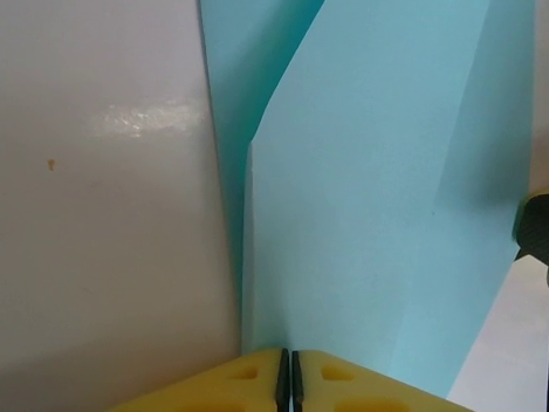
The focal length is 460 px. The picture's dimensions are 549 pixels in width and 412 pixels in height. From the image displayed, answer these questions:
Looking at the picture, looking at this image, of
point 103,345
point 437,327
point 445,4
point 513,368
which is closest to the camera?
point 103,345

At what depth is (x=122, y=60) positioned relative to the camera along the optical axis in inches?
2.79

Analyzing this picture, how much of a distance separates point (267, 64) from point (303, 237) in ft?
0.11

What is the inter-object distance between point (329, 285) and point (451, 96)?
0.05 meters

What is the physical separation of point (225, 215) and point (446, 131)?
2.32 inches

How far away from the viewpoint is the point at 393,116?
9.8 centimetres

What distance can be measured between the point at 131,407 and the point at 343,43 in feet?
0.24

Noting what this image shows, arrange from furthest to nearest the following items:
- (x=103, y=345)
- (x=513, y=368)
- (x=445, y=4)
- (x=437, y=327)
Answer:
(x=513, y=368)
(x=437, y=327)
(x=445, y=4)
(x=103, y=345)

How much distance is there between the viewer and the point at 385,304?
10.8cm

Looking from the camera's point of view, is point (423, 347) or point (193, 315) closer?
point (193, 315)

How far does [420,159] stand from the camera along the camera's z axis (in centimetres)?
10.6

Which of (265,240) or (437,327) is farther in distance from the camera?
(437,327)

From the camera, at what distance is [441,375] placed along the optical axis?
12.7 cm

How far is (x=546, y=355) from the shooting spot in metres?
0.16

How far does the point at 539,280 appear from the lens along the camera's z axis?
14.6cm

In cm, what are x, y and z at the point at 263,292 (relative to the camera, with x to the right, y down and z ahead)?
(-0.2, 1.6, 8.9)

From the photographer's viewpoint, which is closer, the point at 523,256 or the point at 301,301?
the point at 301,301

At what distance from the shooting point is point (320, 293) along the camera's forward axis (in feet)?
0.32

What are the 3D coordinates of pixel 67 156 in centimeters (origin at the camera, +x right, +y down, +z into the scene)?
(-3.1, -0.7, 6.9)

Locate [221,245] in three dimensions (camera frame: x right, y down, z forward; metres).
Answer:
(-0.010, 0.007, 0.085)

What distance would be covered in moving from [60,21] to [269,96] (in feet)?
0.11

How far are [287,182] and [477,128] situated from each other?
2.31 inches

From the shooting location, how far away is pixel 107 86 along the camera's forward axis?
2.77 inches
